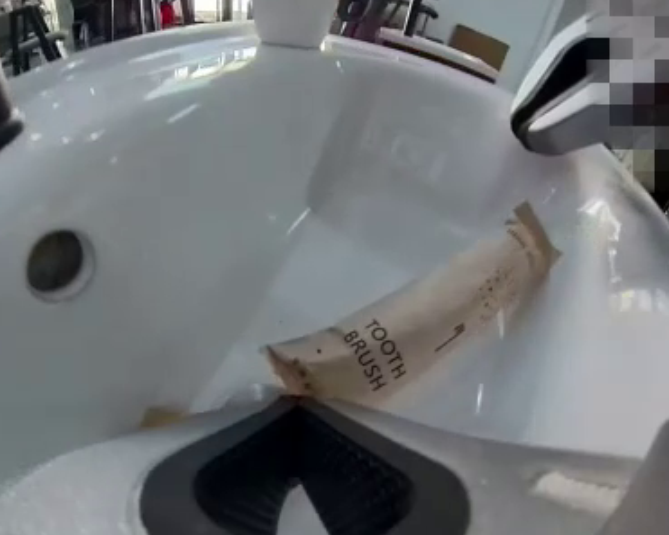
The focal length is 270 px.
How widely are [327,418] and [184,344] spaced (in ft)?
0.266

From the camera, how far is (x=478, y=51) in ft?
7.825

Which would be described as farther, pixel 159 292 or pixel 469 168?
pixel 469 168

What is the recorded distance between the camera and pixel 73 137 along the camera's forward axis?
6.2 cm

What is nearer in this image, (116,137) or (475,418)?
(116,137)

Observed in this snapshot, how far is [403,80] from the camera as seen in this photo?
0.206 metres

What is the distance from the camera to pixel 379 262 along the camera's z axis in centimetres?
21.0

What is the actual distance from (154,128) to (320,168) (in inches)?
5.80

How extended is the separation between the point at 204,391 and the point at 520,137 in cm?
24.5

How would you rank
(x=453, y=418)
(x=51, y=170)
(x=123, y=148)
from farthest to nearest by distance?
1. (x=453, y=418)
2. (x=123, y=148)
3. (x=51, y=170)

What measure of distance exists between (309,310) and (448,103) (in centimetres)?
20.4

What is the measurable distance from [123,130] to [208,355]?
11.6cm

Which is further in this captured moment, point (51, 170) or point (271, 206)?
point (271, 206)

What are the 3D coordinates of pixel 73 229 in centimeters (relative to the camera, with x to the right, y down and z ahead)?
(-8.3, -1.2, 6.4)

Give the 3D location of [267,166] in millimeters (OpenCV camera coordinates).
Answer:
(-41, -64, 161)

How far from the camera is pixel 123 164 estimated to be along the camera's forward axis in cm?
7.7

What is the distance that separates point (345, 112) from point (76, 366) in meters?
0.242

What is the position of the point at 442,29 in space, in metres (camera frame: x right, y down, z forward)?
(1.258, -2.571, 2.358)

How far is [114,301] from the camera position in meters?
0.083

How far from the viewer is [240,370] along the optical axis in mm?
145

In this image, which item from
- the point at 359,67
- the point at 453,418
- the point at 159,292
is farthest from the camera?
the point at 359,67

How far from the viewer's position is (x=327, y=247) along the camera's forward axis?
20.8 cm

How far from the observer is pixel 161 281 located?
104 millimetres
